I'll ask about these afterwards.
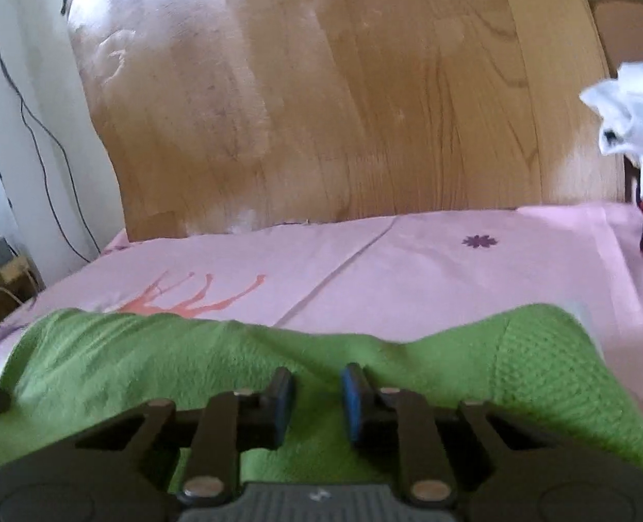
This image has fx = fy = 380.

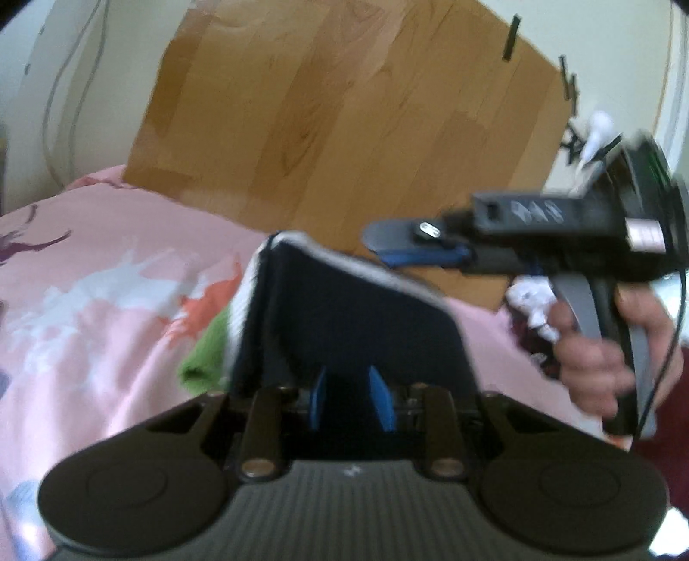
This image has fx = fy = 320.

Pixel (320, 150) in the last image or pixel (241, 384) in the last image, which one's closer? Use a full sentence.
The nearer to the camera, of pixel (241, 384) in the last image and pixel (320, 150) in the last image, is pixel (241, 384) in the last image.
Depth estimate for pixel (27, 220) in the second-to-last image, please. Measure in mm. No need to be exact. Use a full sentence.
The distance between the lens and pixel (27, 220) in the second-to-last image is 663 millimetres.
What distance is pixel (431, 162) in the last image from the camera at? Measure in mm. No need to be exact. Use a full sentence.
Pixel (431, 162) in the last image appears at a camera distance of 526 millimetres.
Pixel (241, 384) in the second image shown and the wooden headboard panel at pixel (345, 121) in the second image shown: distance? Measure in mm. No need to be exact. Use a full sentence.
In the real scene, pixel (241, 384) in the second image shown and the wooden headboard panel at pixel (345, 121) in the second image shown are separated by 480 millimetres, point to point.
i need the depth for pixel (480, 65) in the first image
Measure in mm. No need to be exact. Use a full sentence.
Pixel (480, 65) in the first image is at a depth of 374 millimetres.
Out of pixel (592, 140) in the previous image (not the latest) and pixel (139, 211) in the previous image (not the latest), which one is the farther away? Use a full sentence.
Ranking pixel (592, 140) in the previous image (not the latest) and pixel (139, 211) in the previous image (not the latest) by depth, the farther comes out as pixel (139, 211) in the previous image (not the latest).
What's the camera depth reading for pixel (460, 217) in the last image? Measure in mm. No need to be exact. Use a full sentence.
Pixel (460, 217) in the last image has a depth from the camera of 150 millimetres.
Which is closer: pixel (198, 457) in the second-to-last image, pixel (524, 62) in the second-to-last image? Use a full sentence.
When pixel (198, 457) in the second-to-last image and pixel (524, 62) in the second-to-last image are compared by distance to the camera, the closer is pixel (198, 457) in the second-to-last image.
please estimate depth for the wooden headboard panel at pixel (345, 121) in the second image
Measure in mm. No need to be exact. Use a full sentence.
Looking through the camera, the wooden headboard panel at pixel (345, 121) in the second image is about 473 millimetres away.
